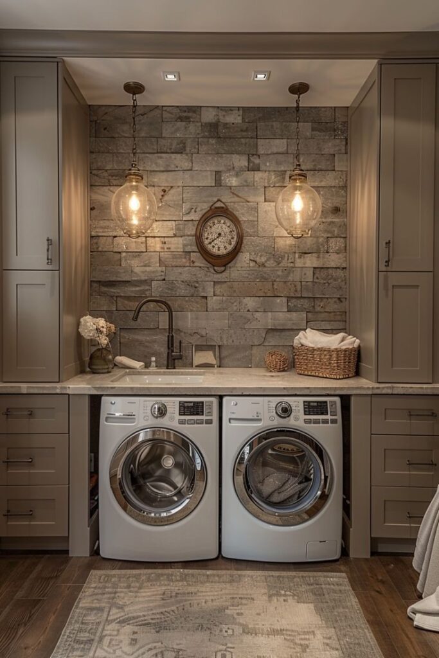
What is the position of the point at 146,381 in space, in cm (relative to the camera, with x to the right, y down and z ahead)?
(-45, 32, 324)

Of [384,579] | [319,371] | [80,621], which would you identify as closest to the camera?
[80,621]

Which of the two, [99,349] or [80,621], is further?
[99,349]

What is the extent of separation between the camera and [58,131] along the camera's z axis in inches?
111

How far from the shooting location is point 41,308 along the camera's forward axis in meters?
2.84

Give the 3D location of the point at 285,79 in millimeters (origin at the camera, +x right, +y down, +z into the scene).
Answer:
(373, -1423, 3012)

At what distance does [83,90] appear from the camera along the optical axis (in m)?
3.21

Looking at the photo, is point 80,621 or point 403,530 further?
point 403,530

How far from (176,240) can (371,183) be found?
4.17ft

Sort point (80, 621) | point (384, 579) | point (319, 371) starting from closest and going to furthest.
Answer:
point (80, 621), point (384, 579), point (319, 371)

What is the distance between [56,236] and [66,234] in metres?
0.09

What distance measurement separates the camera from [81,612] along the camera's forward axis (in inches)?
88.0

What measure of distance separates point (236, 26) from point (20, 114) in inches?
48.1

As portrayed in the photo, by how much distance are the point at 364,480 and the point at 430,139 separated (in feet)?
6.03

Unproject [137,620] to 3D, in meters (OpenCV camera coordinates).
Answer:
(-0.34, 1.20, 2.18)

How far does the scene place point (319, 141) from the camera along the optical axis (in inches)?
136

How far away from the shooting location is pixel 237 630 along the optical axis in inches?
83.1

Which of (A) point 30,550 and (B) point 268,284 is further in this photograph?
(B) point 268,284

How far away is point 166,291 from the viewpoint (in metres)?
3.49

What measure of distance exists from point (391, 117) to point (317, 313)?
1.26m

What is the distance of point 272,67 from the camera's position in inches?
113

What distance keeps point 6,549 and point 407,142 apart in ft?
10.1

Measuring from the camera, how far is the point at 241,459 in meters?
2.68
